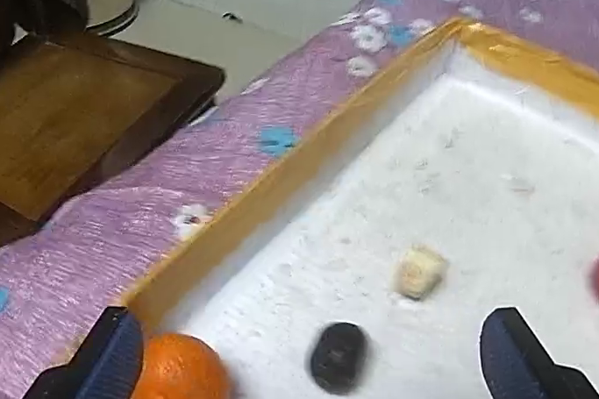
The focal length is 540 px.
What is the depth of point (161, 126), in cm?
70.8
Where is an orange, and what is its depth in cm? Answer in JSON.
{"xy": [183, 386], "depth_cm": 15.4}
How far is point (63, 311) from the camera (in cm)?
18.2
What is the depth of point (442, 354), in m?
0.20
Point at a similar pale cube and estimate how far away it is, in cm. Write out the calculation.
Location: (422, 267)
Opposite edges: (407, 297), (431, 249)
Apparent size = sqrt((431 - 407)^2 + (297 - 249)^2) = 54 px
True size: about 2.1 cm
Distance from the camera = focal length * true size / apparent size = 540 * 2.1 / 54 = 21.0 cm
